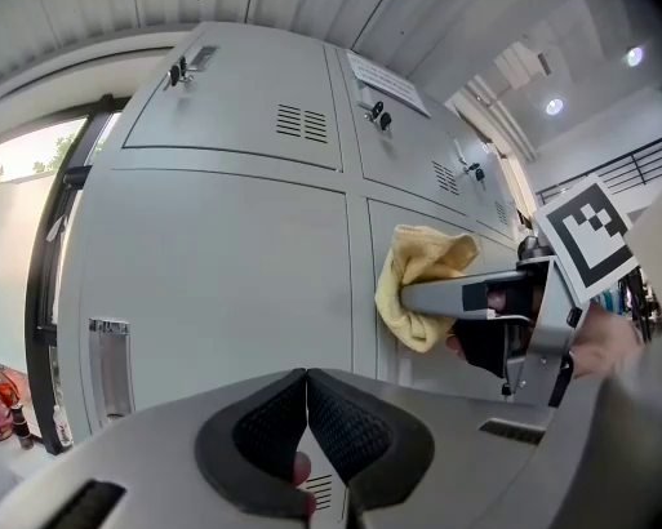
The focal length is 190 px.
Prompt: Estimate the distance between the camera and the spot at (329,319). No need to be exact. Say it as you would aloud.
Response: eighteen centimetres

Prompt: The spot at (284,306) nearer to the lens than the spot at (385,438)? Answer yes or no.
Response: no

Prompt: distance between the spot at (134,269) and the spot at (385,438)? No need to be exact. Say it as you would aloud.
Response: twenty centimetres

